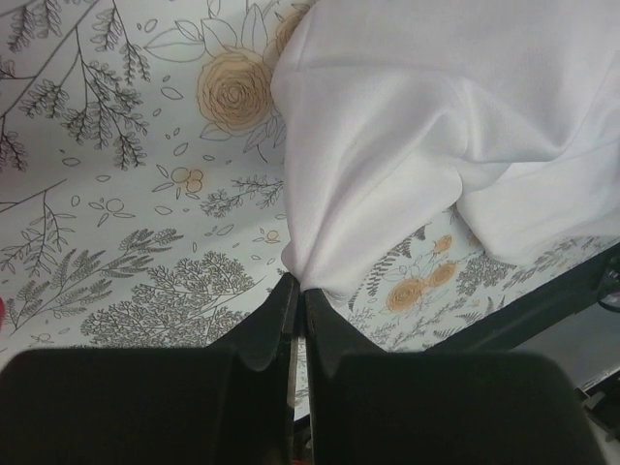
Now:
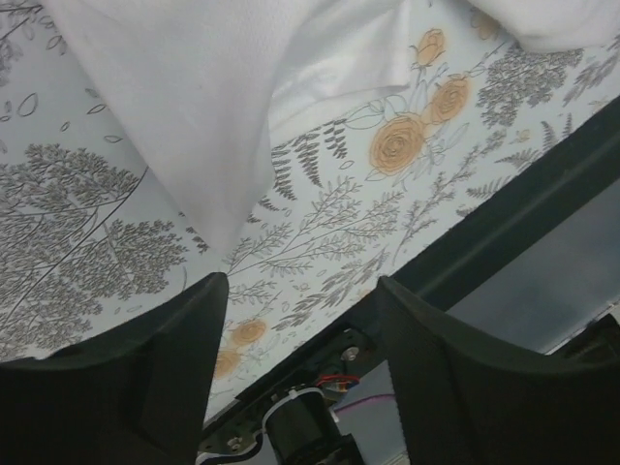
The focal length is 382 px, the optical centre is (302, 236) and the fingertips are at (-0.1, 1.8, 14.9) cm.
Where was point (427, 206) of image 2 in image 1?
[406, 337]
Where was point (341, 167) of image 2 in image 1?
[369, 301]
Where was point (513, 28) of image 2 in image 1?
[488, 248]
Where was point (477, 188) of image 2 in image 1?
[439, 331]
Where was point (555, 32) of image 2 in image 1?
[509, 257]
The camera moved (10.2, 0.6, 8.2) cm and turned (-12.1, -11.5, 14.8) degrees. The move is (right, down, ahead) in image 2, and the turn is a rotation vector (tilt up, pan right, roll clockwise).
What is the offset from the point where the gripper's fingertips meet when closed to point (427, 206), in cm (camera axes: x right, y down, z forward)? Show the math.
Match in image 1: (406, 337)
Lens distortion: small
With the camera's turn undone = (406, 337) rotated by (12.1, 11.5, -14.8) degrees = (504, 218)
Disparity in x = 504 − 427 = 77 px
Pixels from centre = 504 − 302 = 202 px
Depth = (focal length × move right − pixels from centre × move ahead) ÷ disparity = (382 × 10.2 − 202 × 8.2) ÷ 77 = (3896.4 − 1656.4) ÷ 77 = 2240 ÷ 77 = 29.1 cm
Right of the camera = (x − centre x) × depth ÷ focal length = (427 − 302) × 29.1 ÷ 382 = 9.5 cm
Down from the camera = (y − centre y) × depth ÷ focal length = (206 − 236) × 29.1 ÷ 382 = -2.3 cm
Offset = (right, down, depth) − fingertips = (9.5, -2.3, 29.1) − (-0.1, 1.8, 14.9) = (9.6, -4.1, 14.2) cm
If I closed now, would that point be between the fingertips? no
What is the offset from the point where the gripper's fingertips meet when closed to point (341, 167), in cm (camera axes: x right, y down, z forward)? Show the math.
Match in image 1: (369, 301)
Lens distortion: small
With the camera's turn undone = (369, 301) rotated by (12.1, 11.5, -14.8) degrees = (455, 191)
Disparity in x = 455 − 341 = 114 px
Pixels from centre = 455 − 302 = 153 px
Depth = (focal length × move right − pixels from centre × move ahead) ÷ disparity = (382 × 10.2 − 153 × 8.2) ÷ 114 = (3896.4 − 1254.6) ÷ 114 = 2641.8 ÷ 114 = 23.2 cm
Right of the camera = (x − centre x) × depth ÷ focal length = (341 − 302) × 23.2 ÷ 382 = 2.4 cm
Down from the camera = (y − centre y) × depth ÷ focal length = (167 − 236) × 23.2 ÷ 382 = -4.2 cm
Offset = (right, down, depth) − fingertips = (2.4, -4.2, 23.2) − (-0.1, 1.8, 14.9) = (2.5, -6.0, 8.3) cm
If I closed now, would that point be between the fingertips? no
